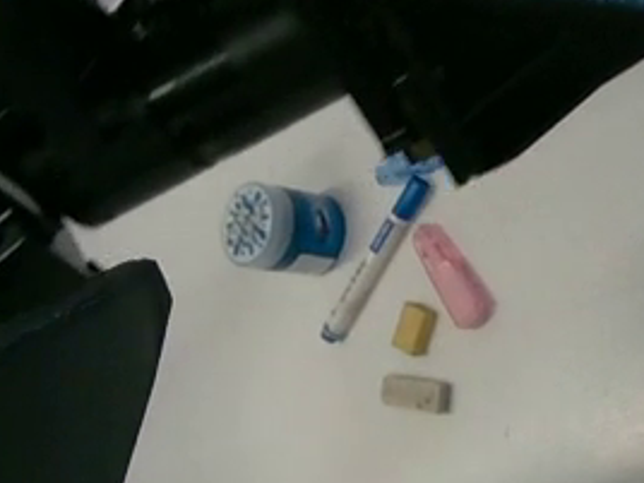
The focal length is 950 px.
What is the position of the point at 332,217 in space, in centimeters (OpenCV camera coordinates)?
(1.0, -1.9, 72.6)

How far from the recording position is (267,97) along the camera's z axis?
307 mm

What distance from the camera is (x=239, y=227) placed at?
72.1 cm

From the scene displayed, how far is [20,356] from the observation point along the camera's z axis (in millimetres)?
112

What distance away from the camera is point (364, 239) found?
2.348ft

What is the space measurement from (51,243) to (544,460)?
0.364 meters

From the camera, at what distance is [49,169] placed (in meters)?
0.314

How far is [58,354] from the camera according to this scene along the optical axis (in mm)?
121

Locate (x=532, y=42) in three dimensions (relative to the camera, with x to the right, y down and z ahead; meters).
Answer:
(0.065, -0.062, 0.282)

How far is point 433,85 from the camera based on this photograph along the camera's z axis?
0.276m

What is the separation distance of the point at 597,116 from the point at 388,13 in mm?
342

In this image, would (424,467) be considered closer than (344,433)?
Yes

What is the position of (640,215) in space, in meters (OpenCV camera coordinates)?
(0.187, -0.015, 0.537)

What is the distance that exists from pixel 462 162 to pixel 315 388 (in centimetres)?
46.7

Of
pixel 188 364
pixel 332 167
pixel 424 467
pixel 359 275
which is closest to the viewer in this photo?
pixel 424 467

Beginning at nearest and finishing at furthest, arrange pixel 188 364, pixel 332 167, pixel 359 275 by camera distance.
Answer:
pixel 359 275 < pixel 332 167 < pixel 188 364

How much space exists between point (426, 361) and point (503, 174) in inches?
5.50

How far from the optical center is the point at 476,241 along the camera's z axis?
631 millimetres

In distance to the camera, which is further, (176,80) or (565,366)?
(565,366)

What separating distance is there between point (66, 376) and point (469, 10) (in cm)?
18.4

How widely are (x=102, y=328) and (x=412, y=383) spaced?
529 mm

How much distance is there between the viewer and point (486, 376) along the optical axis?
611 millimetres

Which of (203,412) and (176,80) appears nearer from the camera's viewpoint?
(176,80)
